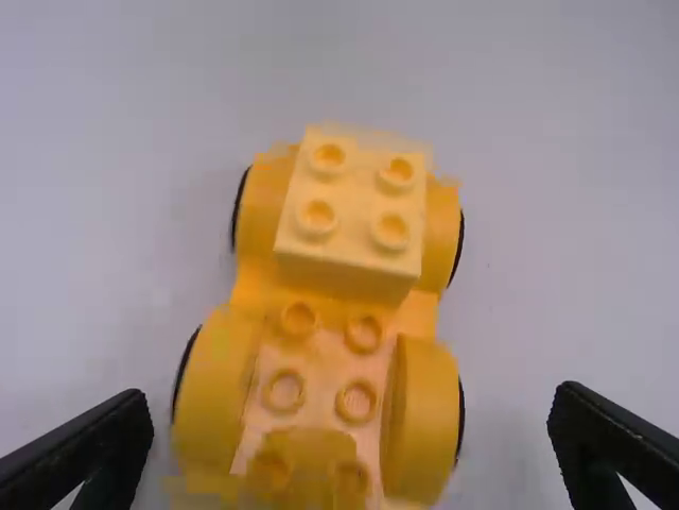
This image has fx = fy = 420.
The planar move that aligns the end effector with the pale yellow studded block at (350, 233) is 0.000 metres to the left and 0.038 metres up.
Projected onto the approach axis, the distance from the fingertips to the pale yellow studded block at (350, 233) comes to 0.014 metres.
